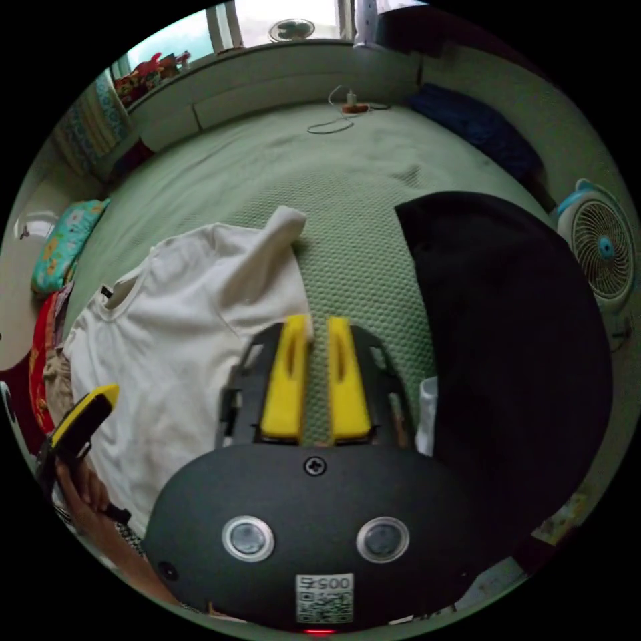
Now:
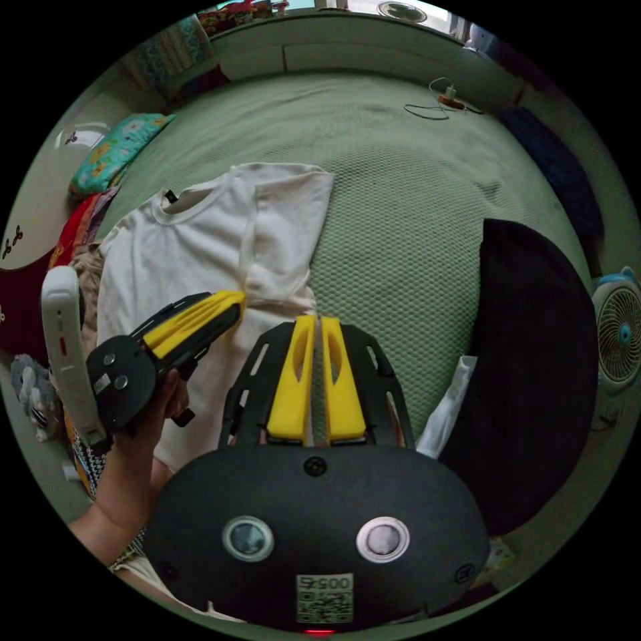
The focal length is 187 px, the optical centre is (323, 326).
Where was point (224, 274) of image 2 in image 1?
[161, 361]
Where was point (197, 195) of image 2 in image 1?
[127, 286]
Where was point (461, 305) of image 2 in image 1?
[408, 316]
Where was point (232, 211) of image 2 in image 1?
[157, 294]
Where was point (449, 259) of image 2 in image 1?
[378, 270]
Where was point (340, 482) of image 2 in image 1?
on the gripper
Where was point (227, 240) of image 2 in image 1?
[157, 326]
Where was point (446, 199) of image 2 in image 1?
[360, 206]
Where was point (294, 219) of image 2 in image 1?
[207, 287]
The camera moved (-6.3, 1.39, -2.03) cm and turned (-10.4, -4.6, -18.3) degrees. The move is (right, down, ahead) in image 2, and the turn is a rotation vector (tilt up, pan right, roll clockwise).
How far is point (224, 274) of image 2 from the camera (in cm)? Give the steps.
Match in image 1: (161, 361)
Lens distortion: too large to triangulate
Depth ≈ 22.5 cm
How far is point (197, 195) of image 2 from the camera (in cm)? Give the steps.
Match in image 1: (127, 286)
Lens distortion: too large to triangulate
Depth ≈ 23.0 cm
